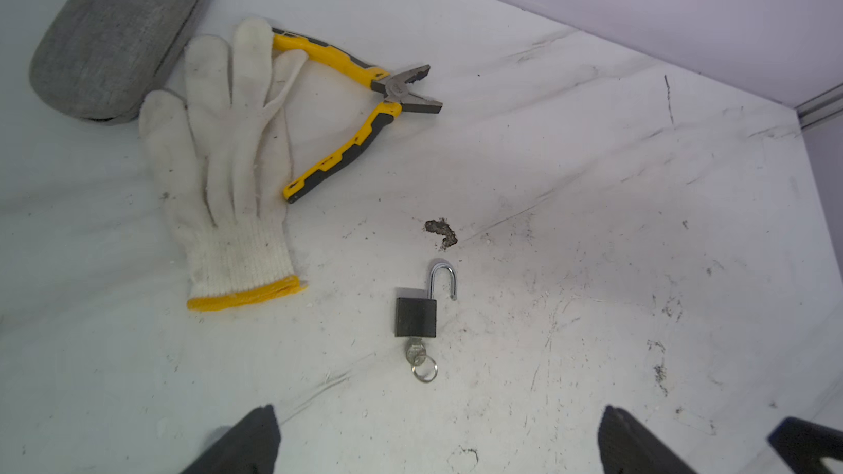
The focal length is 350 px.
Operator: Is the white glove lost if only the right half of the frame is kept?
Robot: yes
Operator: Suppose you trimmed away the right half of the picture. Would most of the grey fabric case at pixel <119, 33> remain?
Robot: yes
